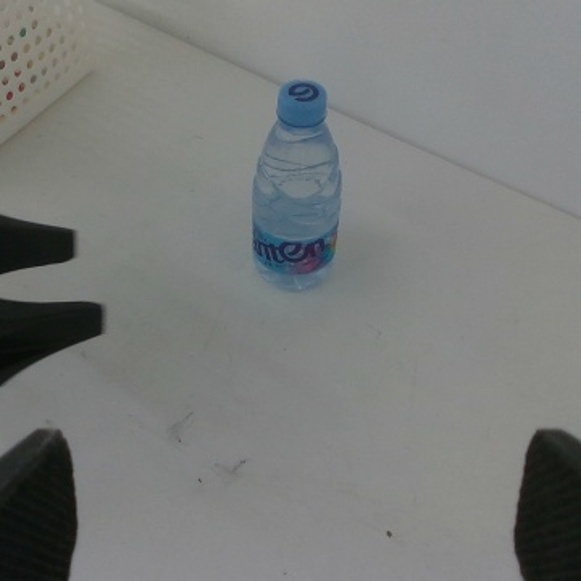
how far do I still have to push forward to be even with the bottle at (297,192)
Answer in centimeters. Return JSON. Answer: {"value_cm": 38.4}
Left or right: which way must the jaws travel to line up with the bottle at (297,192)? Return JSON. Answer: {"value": "right"}
